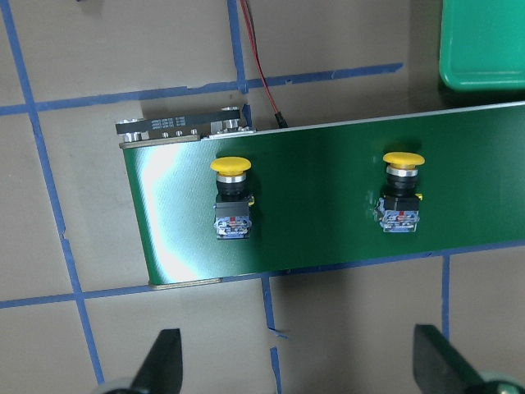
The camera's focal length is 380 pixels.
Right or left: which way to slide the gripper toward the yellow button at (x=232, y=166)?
Left.
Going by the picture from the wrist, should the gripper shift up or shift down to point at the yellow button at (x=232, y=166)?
Up.
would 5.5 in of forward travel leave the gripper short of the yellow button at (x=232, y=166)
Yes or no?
Yes.
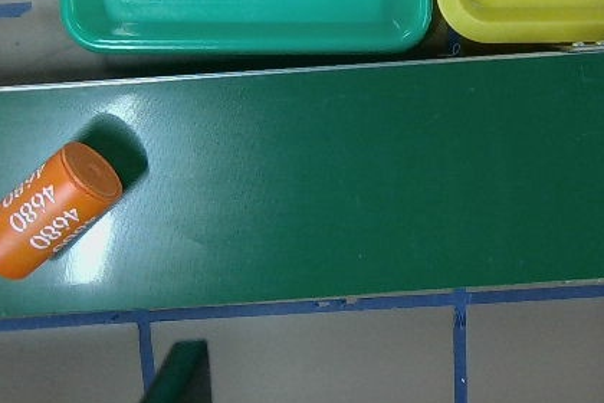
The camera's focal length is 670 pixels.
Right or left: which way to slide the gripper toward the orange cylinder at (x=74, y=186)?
Left.
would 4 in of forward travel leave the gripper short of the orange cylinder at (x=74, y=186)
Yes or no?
Yes.
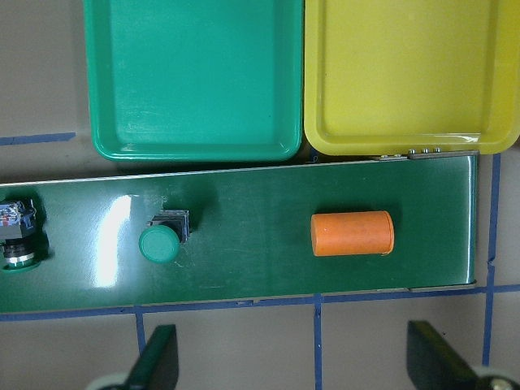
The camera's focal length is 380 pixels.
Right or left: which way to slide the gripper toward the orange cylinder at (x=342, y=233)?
Right.
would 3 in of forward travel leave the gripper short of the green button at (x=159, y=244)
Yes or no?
Yes.
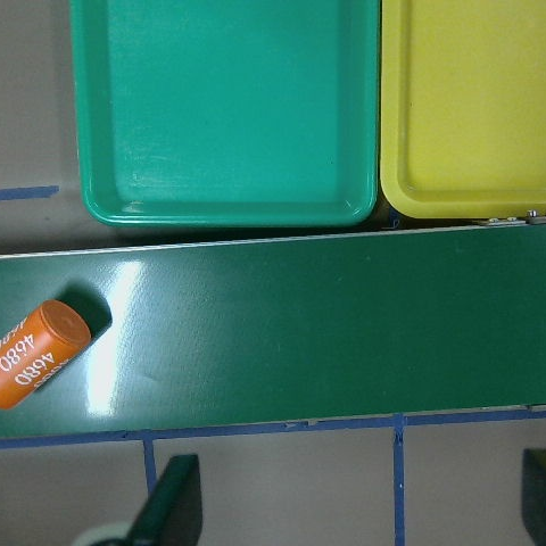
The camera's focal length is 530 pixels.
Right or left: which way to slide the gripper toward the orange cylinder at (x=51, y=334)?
Left.
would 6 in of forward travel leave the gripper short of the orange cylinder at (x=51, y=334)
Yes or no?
Yes.
